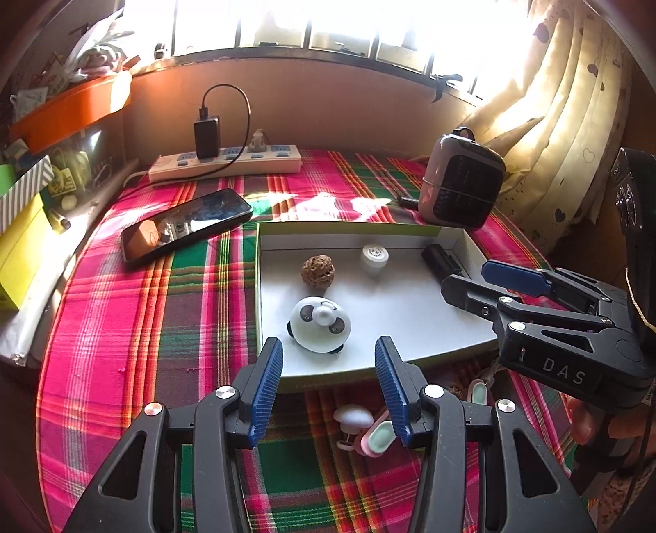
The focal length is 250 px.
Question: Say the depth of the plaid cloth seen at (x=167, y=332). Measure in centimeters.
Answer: Its depth is about 17.3 centimeters.

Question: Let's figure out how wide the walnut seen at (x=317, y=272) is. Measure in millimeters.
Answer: Something like 28 millimeters.

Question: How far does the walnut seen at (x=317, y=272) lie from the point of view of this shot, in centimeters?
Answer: The depth is 20.7 centimeters.

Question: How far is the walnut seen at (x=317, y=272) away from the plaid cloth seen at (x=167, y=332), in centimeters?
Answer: roughly 13.6 centimeters

